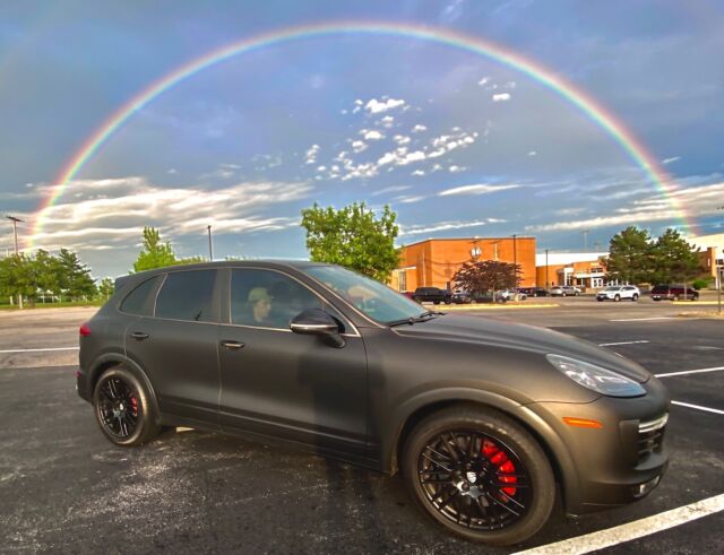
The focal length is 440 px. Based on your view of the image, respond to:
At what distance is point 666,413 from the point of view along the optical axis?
8.31 feet

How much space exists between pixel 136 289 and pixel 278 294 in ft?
5.66

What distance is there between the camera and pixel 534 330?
3.29 metres

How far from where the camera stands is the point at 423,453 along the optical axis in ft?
8.57

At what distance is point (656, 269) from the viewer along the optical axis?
57812 millimetres

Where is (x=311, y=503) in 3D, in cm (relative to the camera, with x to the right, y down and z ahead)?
(-33, 150, 293)

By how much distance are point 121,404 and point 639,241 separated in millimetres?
73259

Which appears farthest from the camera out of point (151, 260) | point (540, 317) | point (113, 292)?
point (151, 260)

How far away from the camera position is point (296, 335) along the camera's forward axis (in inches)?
120

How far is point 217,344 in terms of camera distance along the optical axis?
3352mm

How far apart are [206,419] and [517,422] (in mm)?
2325

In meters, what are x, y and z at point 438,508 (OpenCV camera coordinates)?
(0.45, 1.36, 2.60)

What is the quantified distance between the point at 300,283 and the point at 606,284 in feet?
285

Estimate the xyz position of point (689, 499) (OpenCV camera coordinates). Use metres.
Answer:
(2.17, 1.47, 2.93)

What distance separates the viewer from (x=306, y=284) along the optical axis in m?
3.23

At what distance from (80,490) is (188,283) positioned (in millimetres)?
1705

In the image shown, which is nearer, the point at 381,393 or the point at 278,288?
the point at 381,393

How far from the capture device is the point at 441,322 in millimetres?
3242

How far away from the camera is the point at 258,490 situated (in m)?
3.13

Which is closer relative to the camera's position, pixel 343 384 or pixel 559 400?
pixel 559 400

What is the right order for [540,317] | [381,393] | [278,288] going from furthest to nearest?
[540,317] → [278,288] → [381,393]

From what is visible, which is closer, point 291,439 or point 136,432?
point 291,439

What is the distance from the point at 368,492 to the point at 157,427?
1.98 m
